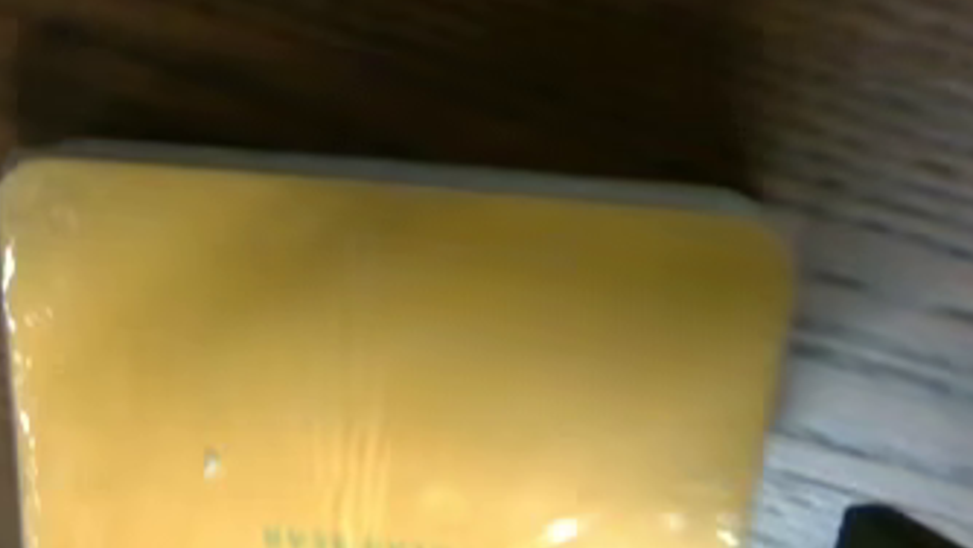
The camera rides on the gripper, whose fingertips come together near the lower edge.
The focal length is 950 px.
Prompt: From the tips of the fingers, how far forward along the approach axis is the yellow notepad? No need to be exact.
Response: 1 centimeter

